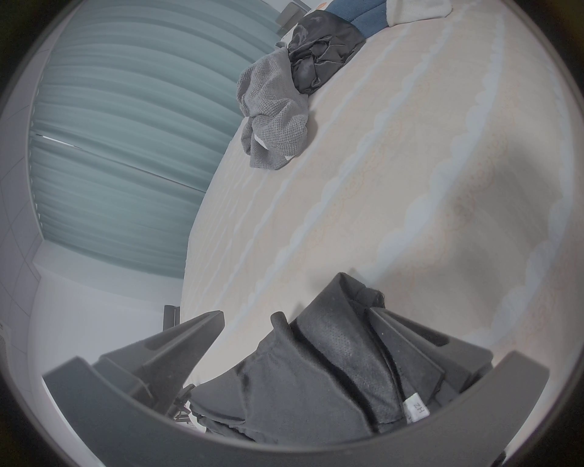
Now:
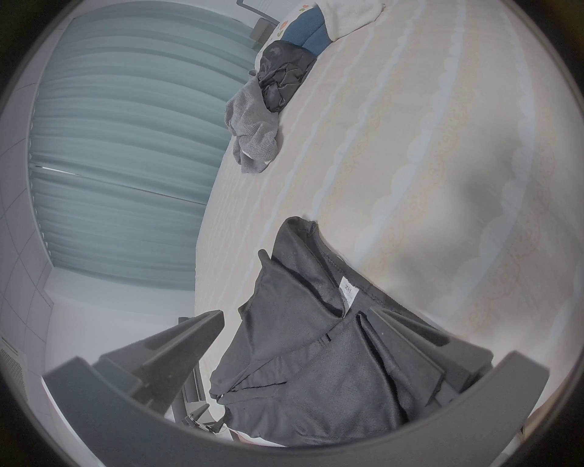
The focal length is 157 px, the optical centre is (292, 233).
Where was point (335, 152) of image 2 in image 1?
[429, 169]
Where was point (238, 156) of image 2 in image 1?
[247, 143]
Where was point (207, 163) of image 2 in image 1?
[212, 148]
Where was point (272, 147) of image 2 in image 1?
[302, 136]
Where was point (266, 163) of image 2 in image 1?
[287, 159]
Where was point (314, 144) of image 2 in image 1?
[382, 144]
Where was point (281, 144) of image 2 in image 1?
[314, 134]
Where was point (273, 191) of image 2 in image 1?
[296, 204]
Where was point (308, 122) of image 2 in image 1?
[364, 109]
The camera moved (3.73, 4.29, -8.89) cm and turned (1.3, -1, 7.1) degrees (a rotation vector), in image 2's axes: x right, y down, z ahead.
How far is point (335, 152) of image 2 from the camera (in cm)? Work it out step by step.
Same point in image 1: (429, 169)
Lens distortion: too large to triangulate
Depth ~ 16.8 cm
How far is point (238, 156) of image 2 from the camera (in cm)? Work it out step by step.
Same point in image 1: (247, 143)
Lens distortion: too large to triangulate
Depth ~ 41.7 cm
